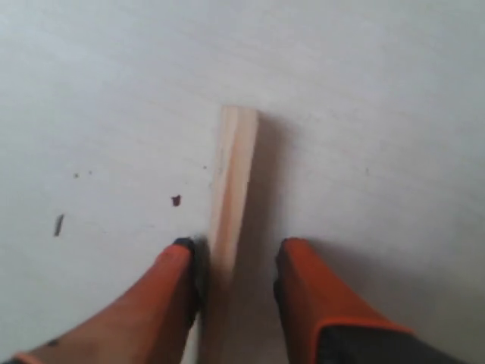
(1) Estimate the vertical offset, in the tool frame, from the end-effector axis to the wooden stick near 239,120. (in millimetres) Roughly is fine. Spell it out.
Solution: forty-nine millimetres up
